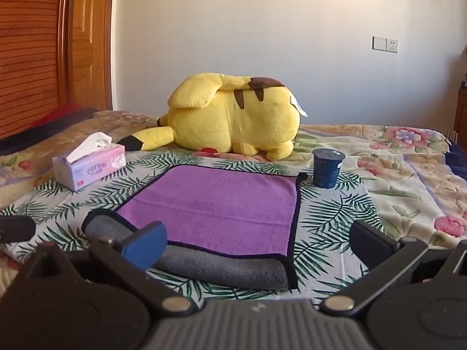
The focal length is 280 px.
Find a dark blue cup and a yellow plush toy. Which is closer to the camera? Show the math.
Dark blue cup: at (327, 160), depth ≈ 52.8 cm
Yellow plush toy: at (246, 115), depth ≈ 74.5 cm
Depths: 52.8 < 74.5
Closer to the camera: dark blue cup
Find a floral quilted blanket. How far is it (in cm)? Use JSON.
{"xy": [417, 193], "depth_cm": 56.6}
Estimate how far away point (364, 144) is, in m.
0.88
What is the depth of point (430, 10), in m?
1.35
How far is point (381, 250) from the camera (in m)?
0.10
